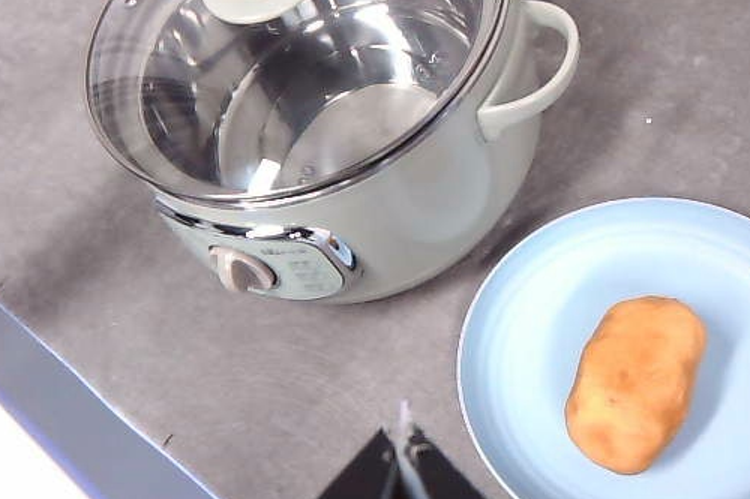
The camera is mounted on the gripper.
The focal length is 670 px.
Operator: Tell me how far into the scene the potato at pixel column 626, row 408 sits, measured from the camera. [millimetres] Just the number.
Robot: 321
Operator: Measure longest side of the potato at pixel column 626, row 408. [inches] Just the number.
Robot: 3.5
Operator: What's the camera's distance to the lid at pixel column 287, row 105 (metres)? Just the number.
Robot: 0.475
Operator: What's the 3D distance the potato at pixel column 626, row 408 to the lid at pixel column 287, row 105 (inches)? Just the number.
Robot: 12.1
